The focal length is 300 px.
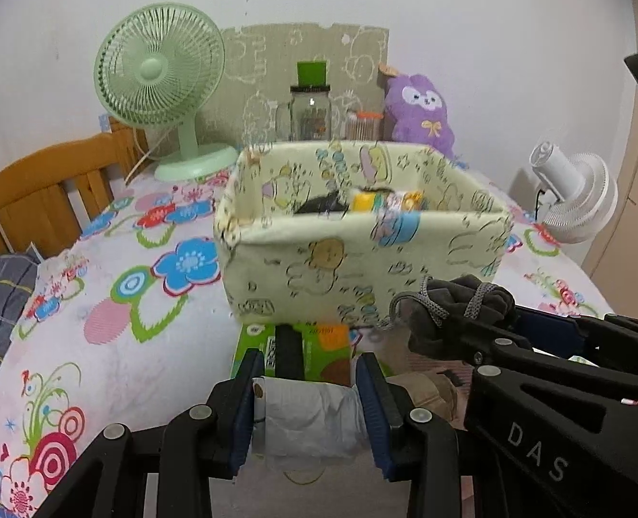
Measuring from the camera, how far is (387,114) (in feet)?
1.860

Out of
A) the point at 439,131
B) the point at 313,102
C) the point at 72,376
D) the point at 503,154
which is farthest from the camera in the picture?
the point at 503,154

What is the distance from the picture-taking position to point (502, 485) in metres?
0.043

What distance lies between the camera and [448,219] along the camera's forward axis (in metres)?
0.162

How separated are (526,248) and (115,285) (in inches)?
19.09

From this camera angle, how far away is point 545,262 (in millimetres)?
291

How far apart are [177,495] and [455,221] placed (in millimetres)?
179

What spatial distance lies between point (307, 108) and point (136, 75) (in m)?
0.292

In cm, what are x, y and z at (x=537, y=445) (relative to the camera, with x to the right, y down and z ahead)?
(4.8, 3.9, 4.1)

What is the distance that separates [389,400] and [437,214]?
0.116 m

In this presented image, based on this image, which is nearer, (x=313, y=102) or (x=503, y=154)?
(x=313, y=102)

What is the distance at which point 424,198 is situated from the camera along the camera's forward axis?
0.291m

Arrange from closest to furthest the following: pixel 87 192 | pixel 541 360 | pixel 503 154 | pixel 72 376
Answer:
pixel 541 360, pixel 72 376, pixel 87 192, pixel 503 154

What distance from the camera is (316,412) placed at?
90mm

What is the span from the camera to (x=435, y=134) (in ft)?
1.683

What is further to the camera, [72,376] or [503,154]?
[503,154]

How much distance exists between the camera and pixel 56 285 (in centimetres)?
25.2

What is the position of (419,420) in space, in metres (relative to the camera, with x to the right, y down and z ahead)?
(0.028, 0.044, 0.069)

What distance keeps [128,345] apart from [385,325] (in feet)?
0.690

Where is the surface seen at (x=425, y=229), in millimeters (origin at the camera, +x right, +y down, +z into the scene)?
(62, -18, 162)

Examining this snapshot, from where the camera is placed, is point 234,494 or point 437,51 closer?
point 234,494

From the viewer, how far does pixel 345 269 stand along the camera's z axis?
0.173 metres

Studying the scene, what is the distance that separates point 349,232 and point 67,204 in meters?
0.864
